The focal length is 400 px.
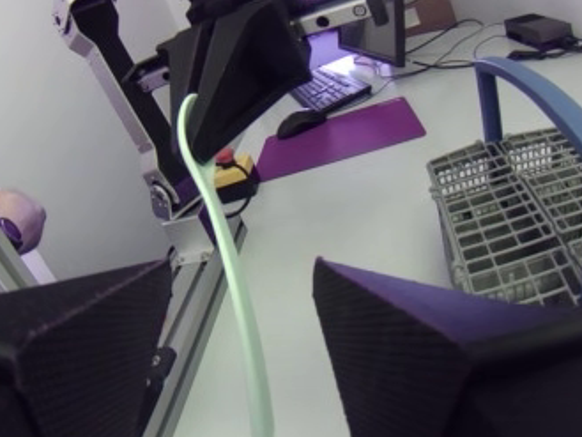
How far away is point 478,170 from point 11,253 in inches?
15.16

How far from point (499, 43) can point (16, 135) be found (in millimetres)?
1639

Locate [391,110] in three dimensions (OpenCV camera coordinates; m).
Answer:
(0.229, -0.234, 0.856)

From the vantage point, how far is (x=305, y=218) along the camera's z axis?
60.9 cm

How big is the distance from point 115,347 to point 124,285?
0.59 inches

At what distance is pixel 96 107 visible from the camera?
5.177 feet

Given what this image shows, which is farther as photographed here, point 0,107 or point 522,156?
point 0,107

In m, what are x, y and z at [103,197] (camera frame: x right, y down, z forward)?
(-0.787, -0.075, 1.566)

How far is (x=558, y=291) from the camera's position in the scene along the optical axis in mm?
191

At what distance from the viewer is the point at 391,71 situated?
3.691ft

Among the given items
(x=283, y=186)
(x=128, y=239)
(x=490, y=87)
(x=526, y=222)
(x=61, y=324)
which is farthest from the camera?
(x=128, y=239)

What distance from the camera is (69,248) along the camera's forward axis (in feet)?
4.492

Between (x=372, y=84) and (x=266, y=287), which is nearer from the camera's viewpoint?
(x=266, y=287)

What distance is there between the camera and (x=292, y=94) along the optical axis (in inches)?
49.79

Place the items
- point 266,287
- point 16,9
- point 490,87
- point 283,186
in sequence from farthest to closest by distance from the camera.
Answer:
point 16,9, point 283,186, point 266,287, point 490,87

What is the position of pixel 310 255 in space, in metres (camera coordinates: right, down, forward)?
(0.026, 0.049, 0.525)

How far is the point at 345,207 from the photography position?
0.593 m

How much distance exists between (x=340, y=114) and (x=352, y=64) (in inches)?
20.64

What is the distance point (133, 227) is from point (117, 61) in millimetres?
1414

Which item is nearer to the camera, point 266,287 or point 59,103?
point 266,287

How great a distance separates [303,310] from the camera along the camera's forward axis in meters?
0.443

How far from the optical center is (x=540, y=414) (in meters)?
0.038

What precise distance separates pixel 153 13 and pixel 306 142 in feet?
7.183
